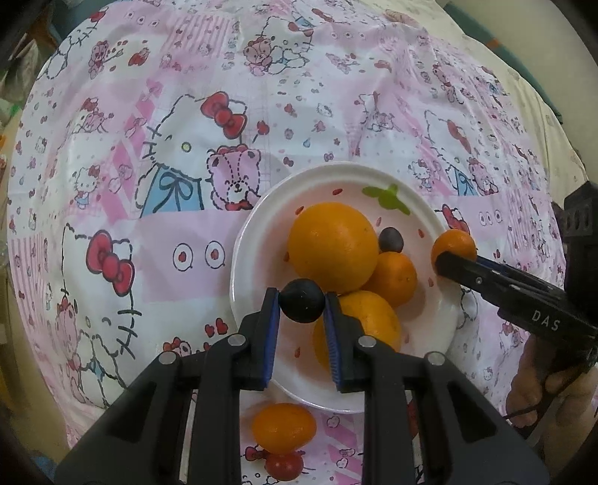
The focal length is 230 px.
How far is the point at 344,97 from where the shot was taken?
20.8 centimetres

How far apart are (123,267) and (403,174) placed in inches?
10.25

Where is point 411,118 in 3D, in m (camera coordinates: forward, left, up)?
(0.249, -0.147, 0.160)

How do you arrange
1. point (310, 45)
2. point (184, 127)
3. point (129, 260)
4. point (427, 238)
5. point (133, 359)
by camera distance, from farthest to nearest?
point (310, 45) > point (427, 238) > point (184, 127) > point (129, 260) > point (133, 359)

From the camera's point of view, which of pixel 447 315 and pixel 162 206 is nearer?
pixel 162 206

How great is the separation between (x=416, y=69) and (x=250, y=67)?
27.7 cm

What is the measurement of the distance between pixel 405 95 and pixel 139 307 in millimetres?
390

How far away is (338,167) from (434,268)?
11.3cm

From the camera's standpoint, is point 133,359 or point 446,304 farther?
point 446,304

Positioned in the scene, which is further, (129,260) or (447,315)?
(447,315)

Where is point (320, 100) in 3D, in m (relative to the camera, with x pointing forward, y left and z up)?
(0.198, -0.019, 0.138)

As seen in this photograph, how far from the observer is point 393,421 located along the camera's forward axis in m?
0.041

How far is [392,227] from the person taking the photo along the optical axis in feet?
0.655

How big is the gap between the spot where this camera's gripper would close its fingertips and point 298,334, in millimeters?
40

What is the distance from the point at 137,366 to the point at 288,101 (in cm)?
24.9

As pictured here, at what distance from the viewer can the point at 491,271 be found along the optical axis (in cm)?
11.3

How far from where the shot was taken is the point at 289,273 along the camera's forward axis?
6.52 inches

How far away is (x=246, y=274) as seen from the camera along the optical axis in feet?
0.466

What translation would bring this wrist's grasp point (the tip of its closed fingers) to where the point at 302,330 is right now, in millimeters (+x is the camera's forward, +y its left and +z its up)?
(26, -1, -31)

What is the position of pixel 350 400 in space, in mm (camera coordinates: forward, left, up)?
(130, -35, -113)

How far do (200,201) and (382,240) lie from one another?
0.488ft

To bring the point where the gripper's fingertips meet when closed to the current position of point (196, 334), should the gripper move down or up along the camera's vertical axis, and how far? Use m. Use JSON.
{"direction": "down", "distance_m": 0.027}

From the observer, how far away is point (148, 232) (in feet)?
0.445

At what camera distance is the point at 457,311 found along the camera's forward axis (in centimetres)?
16.8

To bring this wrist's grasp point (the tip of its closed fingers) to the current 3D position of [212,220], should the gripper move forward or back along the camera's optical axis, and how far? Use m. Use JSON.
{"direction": "forward", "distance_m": 0.022}

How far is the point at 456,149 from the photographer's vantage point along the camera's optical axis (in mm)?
250

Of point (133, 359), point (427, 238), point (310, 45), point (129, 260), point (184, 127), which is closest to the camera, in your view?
point (133, 359)
